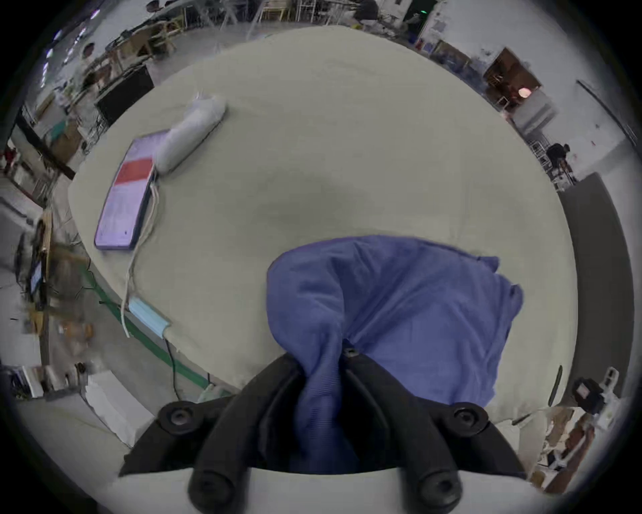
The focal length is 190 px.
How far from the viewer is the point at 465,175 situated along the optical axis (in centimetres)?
27.1
